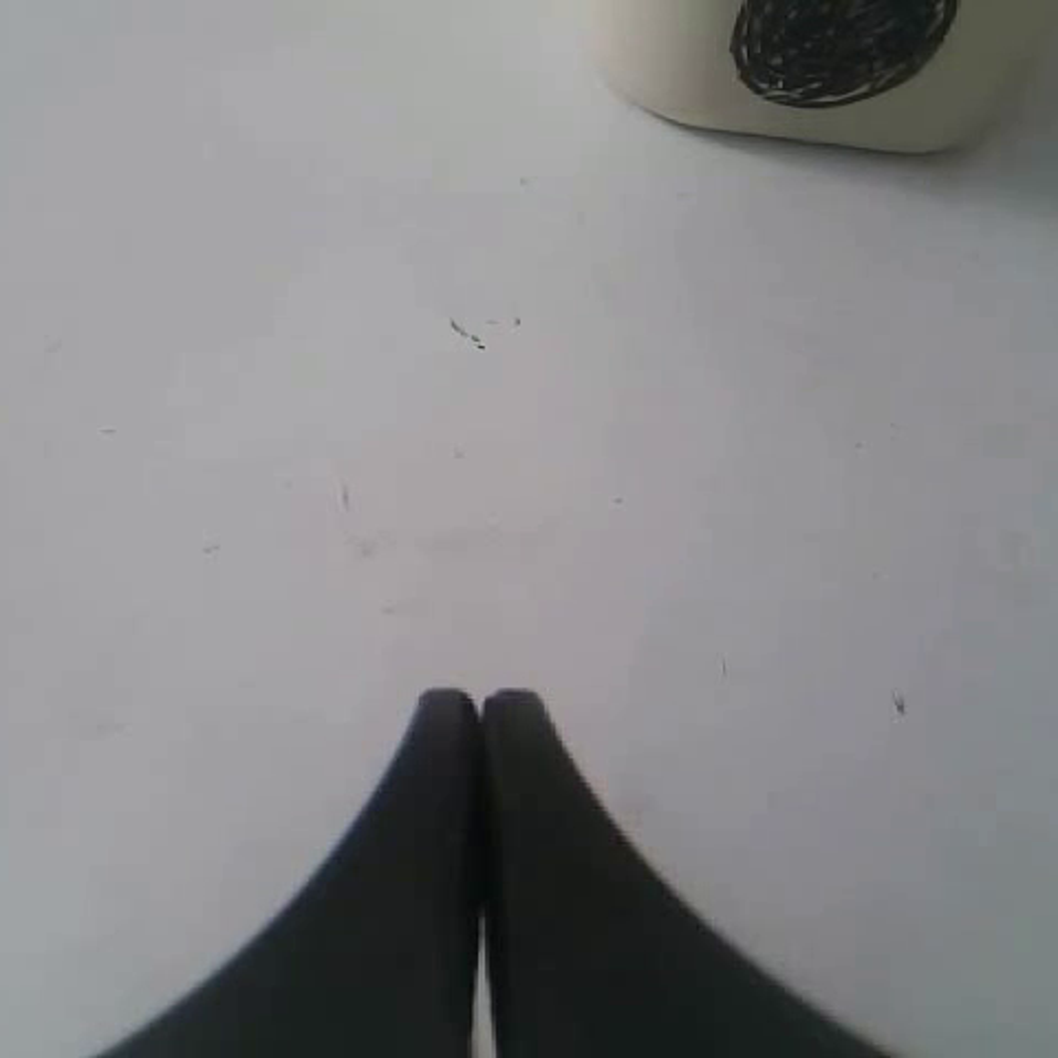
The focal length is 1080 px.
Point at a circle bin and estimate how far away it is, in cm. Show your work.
Location: (843, 67)
Opposite edges: (607, 76), (1017, 76)
Size in pixels = 1017 − 607 = 410 px
Actual size ≈ 13.7 cm
Depth = focal length × actual size ÷ size in pixels = 1080 × 13.7 ÷ 410 = 36.1 cm
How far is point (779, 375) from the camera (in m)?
0.32
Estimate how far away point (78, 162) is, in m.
0.34
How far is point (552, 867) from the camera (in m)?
0.08
